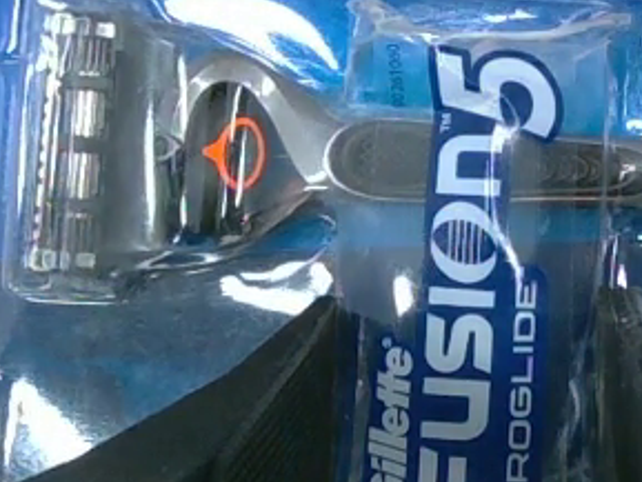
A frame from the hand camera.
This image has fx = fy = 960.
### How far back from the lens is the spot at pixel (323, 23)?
14.4 cm

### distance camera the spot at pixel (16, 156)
15.4 cm

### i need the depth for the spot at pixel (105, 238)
15.2 cm

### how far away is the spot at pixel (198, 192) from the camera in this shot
14.8 cm

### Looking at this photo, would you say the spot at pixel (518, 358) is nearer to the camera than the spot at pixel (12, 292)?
Yes

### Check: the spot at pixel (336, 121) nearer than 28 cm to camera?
Yes

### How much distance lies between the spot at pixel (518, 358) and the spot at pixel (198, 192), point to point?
5.3 cm

